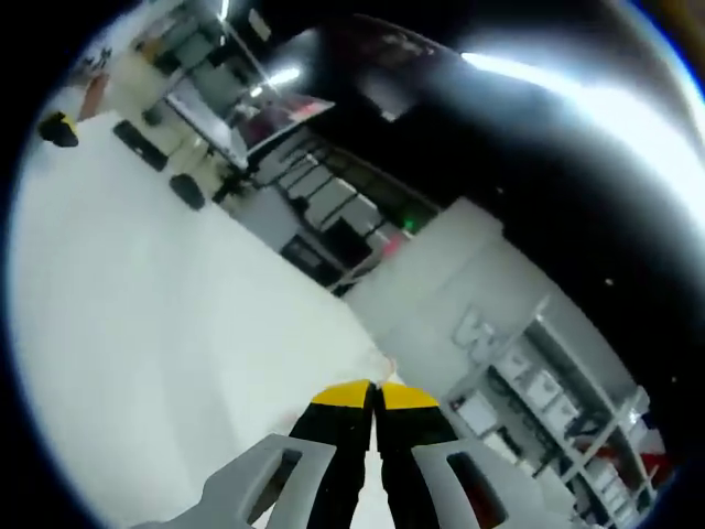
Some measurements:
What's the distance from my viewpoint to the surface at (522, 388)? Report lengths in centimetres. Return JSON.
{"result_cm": 152.5}
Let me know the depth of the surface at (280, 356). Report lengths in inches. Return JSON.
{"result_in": 13.1}
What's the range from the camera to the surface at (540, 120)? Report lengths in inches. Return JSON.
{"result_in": 52.8}
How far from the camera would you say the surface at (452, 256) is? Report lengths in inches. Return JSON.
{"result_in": 105.9}
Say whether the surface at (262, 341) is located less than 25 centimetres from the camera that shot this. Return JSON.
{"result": false}
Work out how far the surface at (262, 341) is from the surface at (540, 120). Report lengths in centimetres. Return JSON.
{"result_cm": 253.3}
